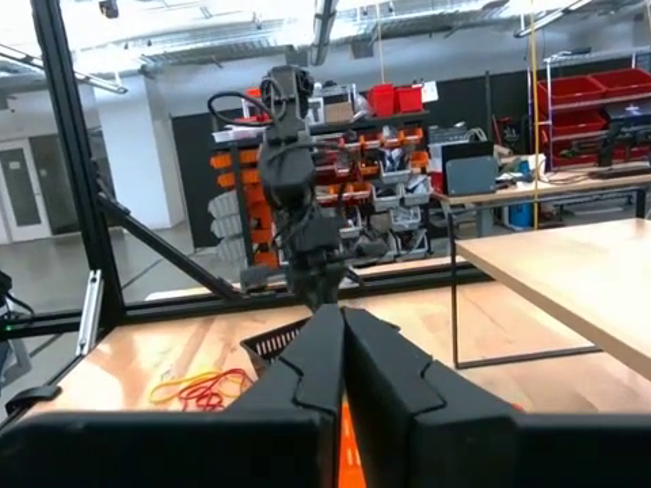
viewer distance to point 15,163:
3.8 m
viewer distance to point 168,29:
3.9 m
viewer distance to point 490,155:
2.3 m
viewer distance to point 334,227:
0.5 m
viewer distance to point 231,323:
0.7 m
